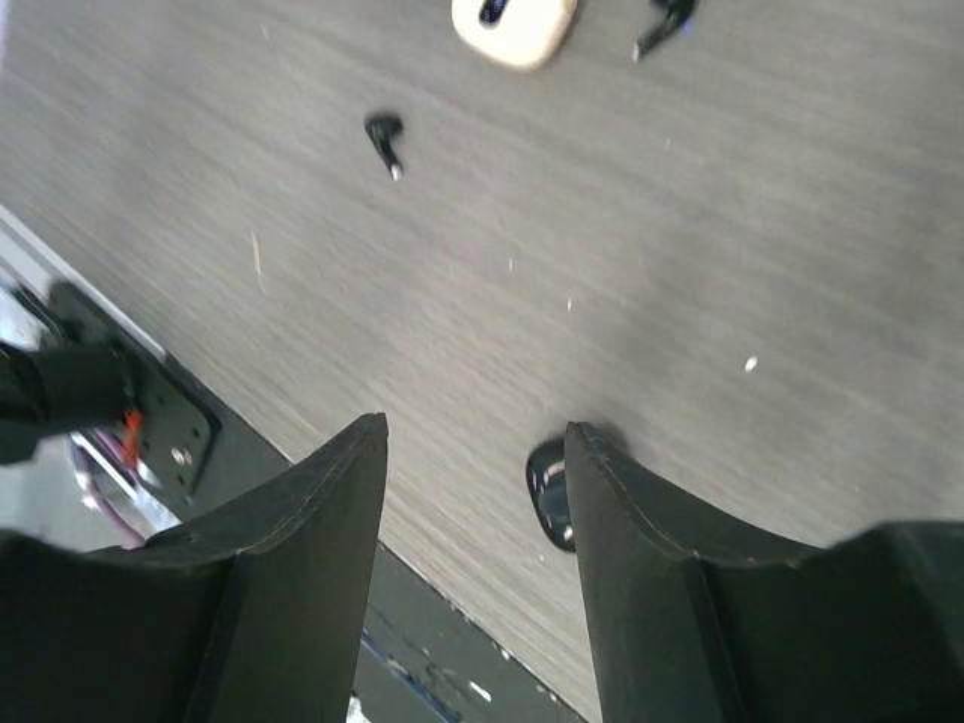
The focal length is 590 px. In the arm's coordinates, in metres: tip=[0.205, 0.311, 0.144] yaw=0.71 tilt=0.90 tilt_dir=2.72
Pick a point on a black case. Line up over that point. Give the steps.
Black case: at (553, 499)
Spot straight below the gripper: (615, 380)
Offset right in the image: about -0.020 m
Offset up in the image: about -0.051 m
Image right, in the arm's axes = (cos(yaw), sin(yaw)) = (cos(0.71), sin(0.71)) = (0.758, 0.652)
Image up, in the arm's axes = (-sin(yaw), cos(yaw)) = (-0.652, 0.758)
Move = offset right * image right + offset up * image up = -0.020 * (0.758, 0.652) + (-0.051) * (-0.652, 0.758) = (0.018, -0.052) m
Target = tip + move = (0.205, 0.311) + (0.018, -0.052) = (0.223, 0.259) m
Length of the move = sqrt(0.018^2 + (-0.052)^2) = 0.055 m
Already lined up (within 0.02 m)? 0.055 >= 0.02, so no
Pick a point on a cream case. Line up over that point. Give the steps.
Cream case: at (515, 23)
Spot straight below the gripper: (615, 380)
Offset right in the image: about -0.036 m
Offset up in the image: about 0.148 m
Image right, in the arm's axes = (cos(yaw), sin(yaw)) = (cos(0.71), sin(0.71)) = (0.758, 0.652)
Image up, in the arm's axes = (-sin(yaw), cos(yaw)) = (-0.652, 0.758)
Move = offset right * image right + offset up * image up = -0.036 * (0.758, 0.652) + 0.148 * (-0.652, 0.758) = (-0.124, 0.089) m
Target = tip + move = (0.205, 0.311) + (-0.124, 0.089) = (0.081, 0.400) m
Length of the move = sqrt((-0.124)^2 + 0.089^2) = 0.153 m
Already lined up (within 0.02 m)? 0.153 >= 0.02, so no
